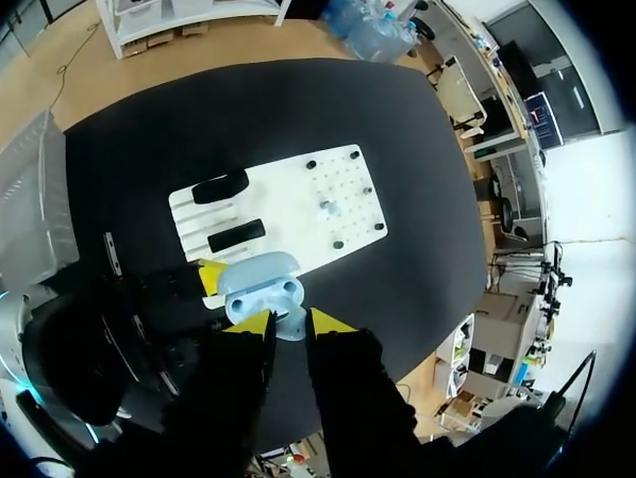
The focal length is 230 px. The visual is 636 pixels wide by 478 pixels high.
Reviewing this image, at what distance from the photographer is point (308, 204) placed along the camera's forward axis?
1.008 feet

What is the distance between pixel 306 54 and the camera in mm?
1114

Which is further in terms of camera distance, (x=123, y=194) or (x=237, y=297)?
(x=123, y=194)

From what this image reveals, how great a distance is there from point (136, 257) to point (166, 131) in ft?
0.575

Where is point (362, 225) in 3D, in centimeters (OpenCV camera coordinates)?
(6.8, -2.1, 34.2)

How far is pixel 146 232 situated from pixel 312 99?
0.320 metres

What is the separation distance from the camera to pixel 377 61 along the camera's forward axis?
126.7 centimetres

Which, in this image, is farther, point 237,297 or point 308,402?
point 308,402

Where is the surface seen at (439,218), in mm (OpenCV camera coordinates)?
(263, -41, 432)

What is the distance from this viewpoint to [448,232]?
0.445 m

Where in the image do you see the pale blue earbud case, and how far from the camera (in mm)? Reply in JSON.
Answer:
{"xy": [262, 286], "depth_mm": 113}

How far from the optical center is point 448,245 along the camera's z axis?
17.53 inches

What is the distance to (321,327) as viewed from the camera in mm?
92

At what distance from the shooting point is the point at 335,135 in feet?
1.091

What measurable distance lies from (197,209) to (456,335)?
5.741 ft

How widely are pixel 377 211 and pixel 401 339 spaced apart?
0.251m

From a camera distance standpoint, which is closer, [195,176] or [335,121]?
[195,176]

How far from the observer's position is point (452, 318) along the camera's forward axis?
0.462 metres
